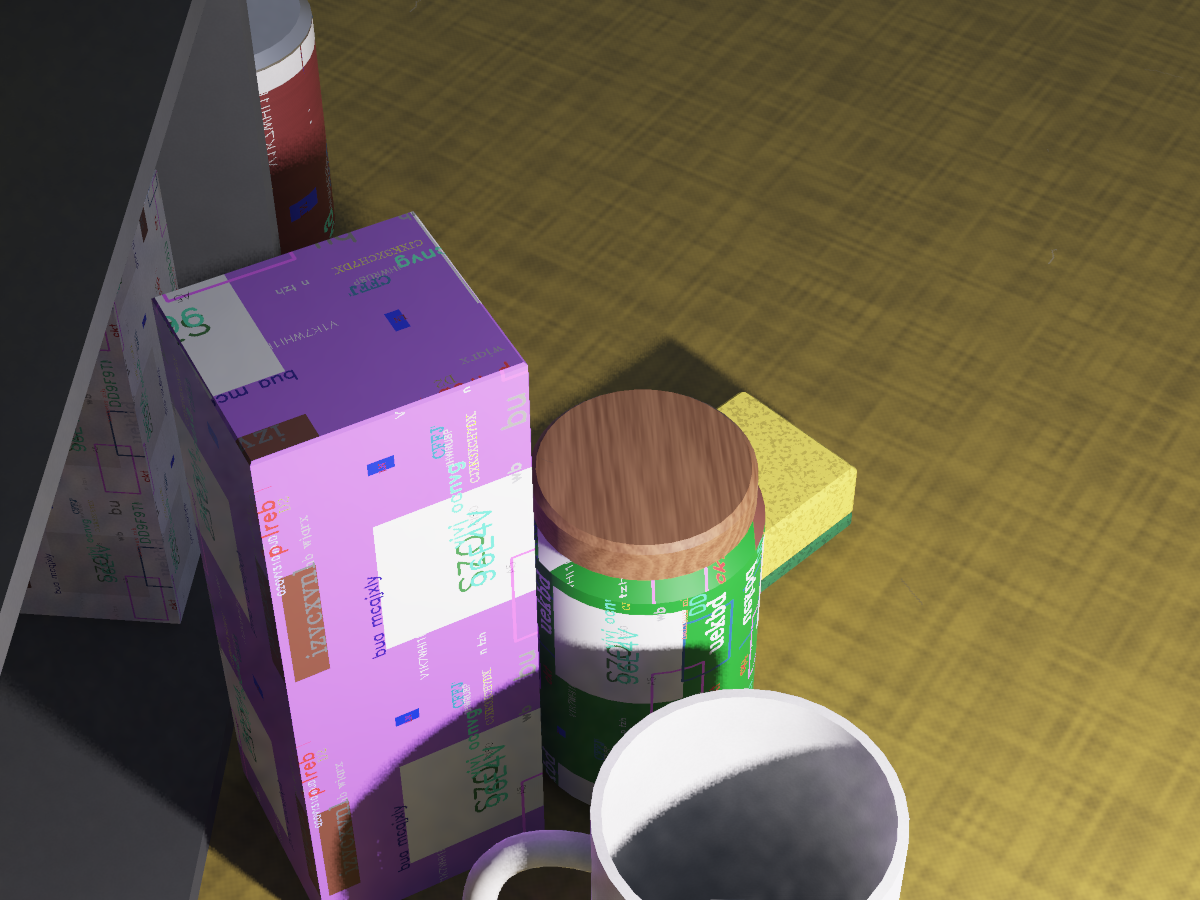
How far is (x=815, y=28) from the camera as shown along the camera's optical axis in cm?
103.7

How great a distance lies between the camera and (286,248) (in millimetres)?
901

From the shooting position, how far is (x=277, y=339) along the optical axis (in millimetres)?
580

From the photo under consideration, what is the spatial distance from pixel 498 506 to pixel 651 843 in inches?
4.96

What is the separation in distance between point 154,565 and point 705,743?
21.4 centimetres

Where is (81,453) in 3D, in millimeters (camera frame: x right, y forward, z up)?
(-165, 715, -1)

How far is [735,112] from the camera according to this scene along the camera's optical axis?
99.3cm

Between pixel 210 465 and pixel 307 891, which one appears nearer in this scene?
pixel 210 465

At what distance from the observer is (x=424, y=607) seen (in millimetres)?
618

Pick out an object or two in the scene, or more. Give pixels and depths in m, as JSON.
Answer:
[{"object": "jar", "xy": [640, 568], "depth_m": 0.642}]

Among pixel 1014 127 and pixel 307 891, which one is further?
pixel 1014 127

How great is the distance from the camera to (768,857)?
68.4 centimetres

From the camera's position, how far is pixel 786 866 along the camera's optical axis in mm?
684

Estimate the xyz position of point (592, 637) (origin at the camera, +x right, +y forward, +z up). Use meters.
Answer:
(-0.002, 0.664, -0.056)

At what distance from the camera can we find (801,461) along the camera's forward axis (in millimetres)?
801

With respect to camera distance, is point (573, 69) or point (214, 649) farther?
point (573, 69)

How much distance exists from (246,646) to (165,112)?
0.154m

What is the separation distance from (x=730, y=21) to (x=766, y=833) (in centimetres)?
48.2
